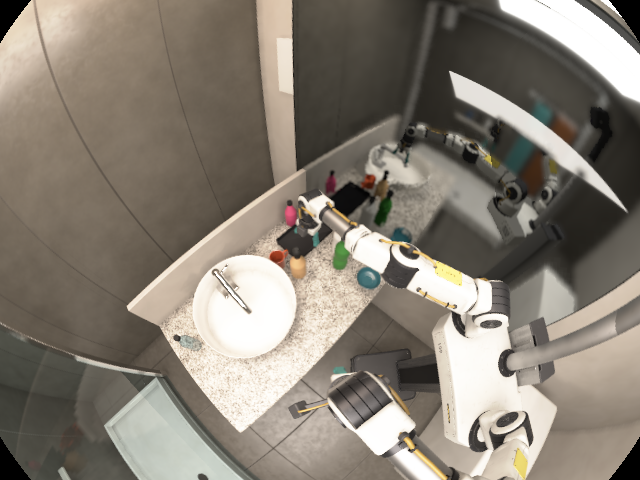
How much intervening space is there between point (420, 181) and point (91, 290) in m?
1.850

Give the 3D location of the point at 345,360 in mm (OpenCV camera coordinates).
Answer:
(205, 969, 1637)

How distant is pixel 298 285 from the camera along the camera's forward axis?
3.638ft

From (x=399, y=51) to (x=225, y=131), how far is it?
1028 mm

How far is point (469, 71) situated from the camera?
0.384 meters

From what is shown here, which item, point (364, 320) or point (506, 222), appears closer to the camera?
point (506, 222)

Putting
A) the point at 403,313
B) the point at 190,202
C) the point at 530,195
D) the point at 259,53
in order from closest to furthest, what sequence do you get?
the point at 530,195, the point at 259,53, the point at 190,202, the point at 403,313

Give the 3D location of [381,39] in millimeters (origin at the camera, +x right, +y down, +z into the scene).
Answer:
(186, -605, 476)

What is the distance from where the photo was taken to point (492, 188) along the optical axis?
55.1 centimetres

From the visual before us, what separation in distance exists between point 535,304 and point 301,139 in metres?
1.326

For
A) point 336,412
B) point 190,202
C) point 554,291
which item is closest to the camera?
point 336,412

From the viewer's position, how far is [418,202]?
32.10 inches

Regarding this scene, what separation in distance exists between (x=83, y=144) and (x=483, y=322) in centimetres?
152.9

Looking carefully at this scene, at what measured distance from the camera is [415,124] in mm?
617

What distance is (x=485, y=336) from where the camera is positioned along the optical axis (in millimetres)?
494

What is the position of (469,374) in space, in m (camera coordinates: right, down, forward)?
(0.400, 0.360, 0.438)

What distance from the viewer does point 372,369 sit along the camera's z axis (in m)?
1.387

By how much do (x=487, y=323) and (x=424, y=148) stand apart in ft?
1.837

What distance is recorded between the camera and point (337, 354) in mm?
1665

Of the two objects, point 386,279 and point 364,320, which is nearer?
point 386,279

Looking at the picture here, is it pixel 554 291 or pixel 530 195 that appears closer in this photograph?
pixel 530 195

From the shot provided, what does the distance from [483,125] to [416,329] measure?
5.379 ft

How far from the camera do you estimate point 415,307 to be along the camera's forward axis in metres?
1.476
